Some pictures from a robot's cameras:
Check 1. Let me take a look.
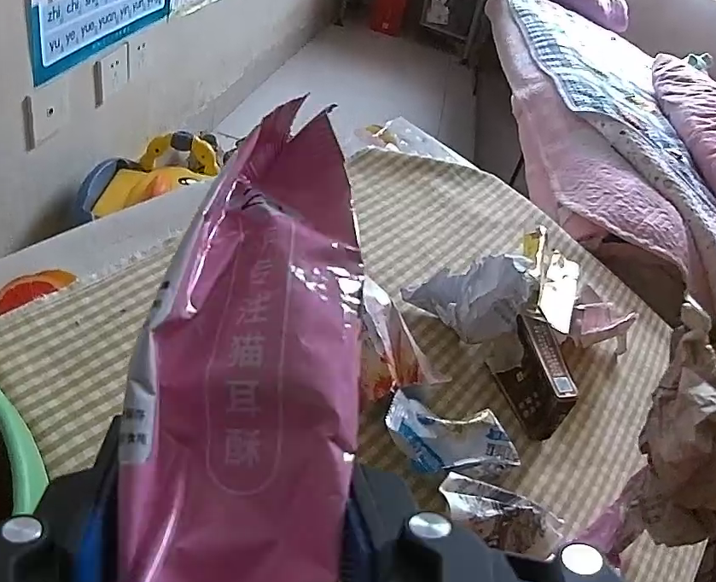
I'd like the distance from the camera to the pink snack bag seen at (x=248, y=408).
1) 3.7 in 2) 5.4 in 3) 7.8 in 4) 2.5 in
1) 3.7 in
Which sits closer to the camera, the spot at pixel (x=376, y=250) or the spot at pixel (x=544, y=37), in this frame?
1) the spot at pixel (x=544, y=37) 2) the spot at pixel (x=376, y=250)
2) the spot at pixel (x=376, y=250)
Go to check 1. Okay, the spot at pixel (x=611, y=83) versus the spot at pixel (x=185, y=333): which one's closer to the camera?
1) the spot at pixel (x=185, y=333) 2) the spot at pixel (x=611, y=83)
1) the spot at pixel (x=185, y=333)
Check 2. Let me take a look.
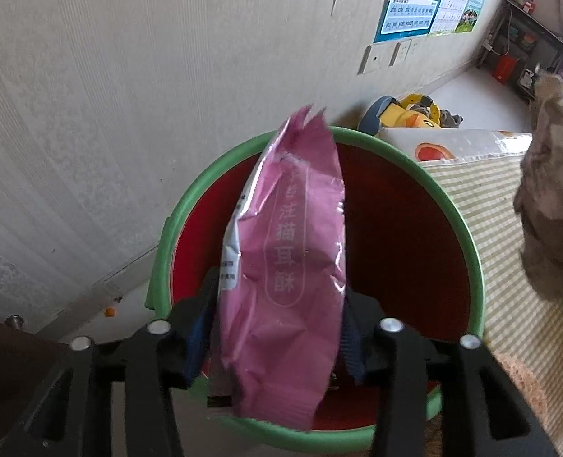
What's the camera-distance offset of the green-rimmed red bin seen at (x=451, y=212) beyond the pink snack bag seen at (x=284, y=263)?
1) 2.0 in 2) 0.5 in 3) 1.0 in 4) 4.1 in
4) 4.1 in
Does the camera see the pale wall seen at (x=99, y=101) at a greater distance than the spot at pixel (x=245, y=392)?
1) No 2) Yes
2) Yes
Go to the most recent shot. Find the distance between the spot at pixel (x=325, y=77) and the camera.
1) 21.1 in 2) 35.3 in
1) 21.1 in
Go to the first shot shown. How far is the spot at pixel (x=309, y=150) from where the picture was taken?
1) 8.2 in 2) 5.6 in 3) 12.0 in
2) 5.6 in
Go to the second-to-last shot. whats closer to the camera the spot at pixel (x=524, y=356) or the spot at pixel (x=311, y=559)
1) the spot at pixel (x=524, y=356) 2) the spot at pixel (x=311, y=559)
2) the spot at pixel (x=311, y=559)
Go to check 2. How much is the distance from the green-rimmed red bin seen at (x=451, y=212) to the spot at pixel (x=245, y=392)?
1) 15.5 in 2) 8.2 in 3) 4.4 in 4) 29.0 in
2) 8.2 in
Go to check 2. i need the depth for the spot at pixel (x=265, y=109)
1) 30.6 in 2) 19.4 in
2) 19.4 in
